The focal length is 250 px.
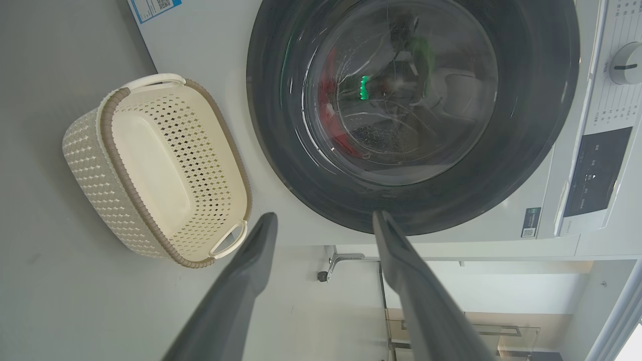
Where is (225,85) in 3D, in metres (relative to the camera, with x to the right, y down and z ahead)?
(-0.167, -0.180, 0.417)

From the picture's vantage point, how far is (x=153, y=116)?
0.405m

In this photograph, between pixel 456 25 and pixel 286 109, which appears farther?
pixel 286 109

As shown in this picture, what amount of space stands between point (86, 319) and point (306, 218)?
390mm

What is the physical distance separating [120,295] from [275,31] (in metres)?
0.491

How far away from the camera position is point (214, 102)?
426 millimetres

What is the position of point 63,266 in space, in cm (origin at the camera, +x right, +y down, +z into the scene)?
(-36.6, 10.9, 32.5)

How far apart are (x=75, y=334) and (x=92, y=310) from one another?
36mm

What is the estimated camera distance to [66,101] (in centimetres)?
34.5

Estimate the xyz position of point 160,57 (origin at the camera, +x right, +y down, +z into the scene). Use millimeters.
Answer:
(-280, -230, 412)

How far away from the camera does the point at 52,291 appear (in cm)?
30.9

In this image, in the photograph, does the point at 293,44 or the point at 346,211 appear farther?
the point at 346,211

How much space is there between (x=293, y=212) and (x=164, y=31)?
391 millimetres

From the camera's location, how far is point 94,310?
35.6cm

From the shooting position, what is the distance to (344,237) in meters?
0.536

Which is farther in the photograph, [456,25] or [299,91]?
[299,91]

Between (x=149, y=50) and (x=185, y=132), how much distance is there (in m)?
0.147

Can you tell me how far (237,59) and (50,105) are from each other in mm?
275

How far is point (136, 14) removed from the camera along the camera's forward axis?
38.7 centimetres

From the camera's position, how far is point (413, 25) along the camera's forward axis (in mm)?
352

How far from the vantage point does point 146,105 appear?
1.229ft
